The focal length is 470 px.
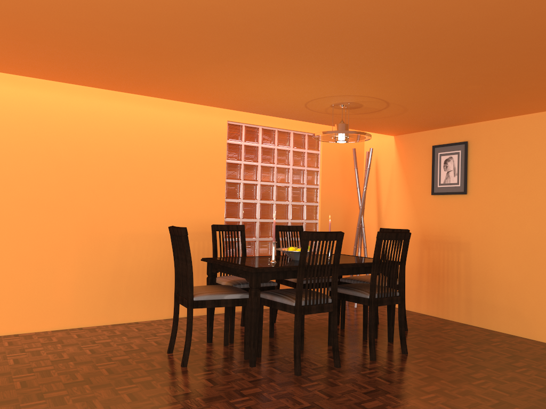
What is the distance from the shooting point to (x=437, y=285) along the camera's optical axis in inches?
169

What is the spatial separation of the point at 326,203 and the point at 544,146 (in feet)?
6.64

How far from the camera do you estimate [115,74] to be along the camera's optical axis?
2.88 meters

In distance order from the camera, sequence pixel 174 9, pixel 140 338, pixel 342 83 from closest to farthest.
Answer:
pixel 174 9 → pixel 342 83 → pixel 140 338

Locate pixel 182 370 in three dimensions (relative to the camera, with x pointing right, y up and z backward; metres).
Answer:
(-0.51, -0.93, -2.64)

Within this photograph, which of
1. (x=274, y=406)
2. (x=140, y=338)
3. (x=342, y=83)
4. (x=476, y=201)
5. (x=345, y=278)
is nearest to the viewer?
(x=274, y=406)

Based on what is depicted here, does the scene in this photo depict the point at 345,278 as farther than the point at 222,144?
No

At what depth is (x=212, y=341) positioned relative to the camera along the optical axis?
3.26m

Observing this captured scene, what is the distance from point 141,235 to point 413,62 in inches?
95.8

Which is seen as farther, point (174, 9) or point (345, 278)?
point (345, 278)

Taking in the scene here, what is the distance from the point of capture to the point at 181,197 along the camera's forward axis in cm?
398

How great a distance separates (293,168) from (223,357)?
221 centimetres

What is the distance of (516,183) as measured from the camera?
370 cm

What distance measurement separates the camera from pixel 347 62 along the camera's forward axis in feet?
8.31

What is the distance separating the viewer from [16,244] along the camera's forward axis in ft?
10.9

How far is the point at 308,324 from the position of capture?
12.7ft

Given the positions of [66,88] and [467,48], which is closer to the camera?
[467,48]

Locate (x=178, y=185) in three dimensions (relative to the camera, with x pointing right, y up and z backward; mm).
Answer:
(-794, 159, -3969)

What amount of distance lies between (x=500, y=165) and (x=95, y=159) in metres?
3.19

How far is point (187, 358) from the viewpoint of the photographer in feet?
8.92

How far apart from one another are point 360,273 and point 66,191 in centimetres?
221

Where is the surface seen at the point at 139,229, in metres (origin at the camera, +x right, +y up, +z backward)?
(-1.07, -0.20, -3.79)

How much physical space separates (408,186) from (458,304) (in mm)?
1196
